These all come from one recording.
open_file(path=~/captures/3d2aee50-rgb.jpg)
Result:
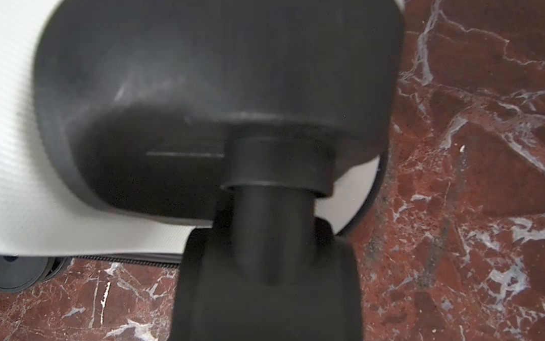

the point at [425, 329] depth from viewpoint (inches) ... 10.4
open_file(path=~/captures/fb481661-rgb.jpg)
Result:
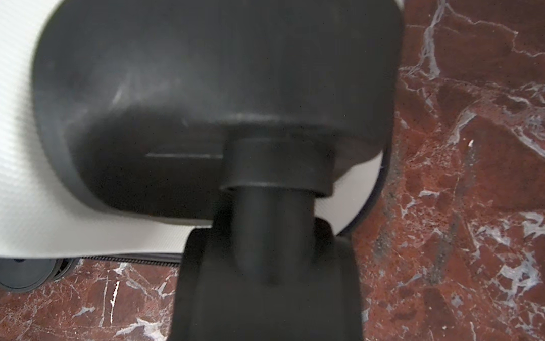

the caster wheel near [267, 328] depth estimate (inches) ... 2.3
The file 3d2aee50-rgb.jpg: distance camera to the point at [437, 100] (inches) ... 11.1
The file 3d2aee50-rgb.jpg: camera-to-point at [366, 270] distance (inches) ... 10.7
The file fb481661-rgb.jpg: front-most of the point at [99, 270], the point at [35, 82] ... point at [35, 82]
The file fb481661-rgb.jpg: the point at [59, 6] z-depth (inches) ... 2.6
